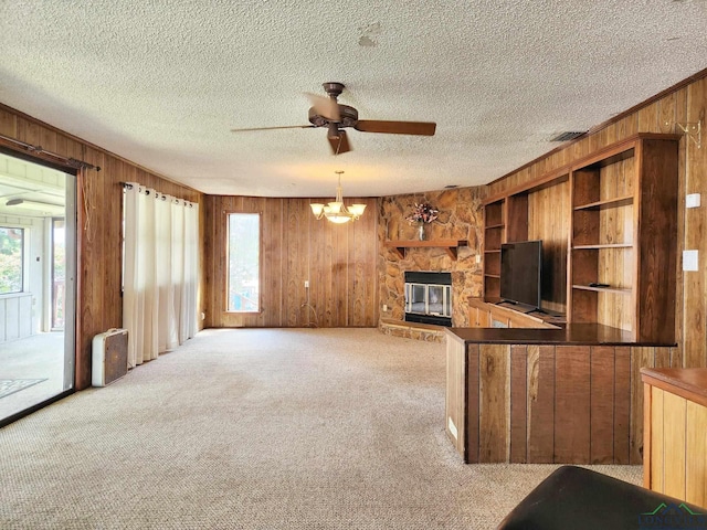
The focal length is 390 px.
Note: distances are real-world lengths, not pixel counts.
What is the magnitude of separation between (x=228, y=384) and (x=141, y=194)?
2.62 metres

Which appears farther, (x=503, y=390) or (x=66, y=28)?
(x=503, y=390)

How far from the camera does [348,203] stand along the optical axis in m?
7.59

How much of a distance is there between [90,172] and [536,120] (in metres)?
4.33

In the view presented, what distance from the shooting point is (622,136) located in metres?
3.16

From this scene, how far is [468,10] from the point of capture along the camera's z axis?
70.8 inches

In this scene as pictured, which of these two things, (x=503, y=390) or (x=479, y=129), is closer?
(x=503, y=390)

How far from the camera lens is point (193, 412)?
11.2ft

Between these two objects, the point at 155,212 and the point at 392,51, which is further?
the point at 155,212

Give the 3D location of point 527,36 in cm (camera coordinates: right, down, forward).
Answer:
(89, -116, 201)

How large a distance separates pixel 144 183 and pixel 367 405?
402 cm

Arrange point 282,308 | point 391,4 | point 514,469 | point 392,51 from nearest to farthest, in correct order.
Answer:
point 391,4 → point 392,51 → point 514,469 → point 282,308

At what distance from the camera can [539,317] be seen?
377 cm

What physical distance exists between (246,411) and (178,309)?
3.20 m

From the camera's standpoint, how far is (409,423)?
3.21m

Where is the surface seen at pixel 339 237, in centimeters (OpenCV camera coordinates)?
(-27, -52, 758)

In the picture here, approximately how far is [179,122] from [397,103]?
1832mm

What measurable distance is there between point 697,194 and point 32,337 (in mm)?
8822

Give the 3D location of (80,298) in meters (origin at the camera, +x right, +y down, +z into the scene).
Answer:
(-2.74, 0.34, 3.95)

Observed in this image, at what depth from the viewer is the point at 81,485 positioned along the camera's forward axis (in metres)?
2.32

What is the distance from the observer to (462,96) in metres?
2.77

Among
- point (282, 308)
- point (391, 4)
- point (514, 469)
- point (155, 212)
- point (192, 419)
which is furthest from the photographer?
point (282, 308)

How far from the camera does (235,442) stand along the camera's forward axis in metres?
2.87
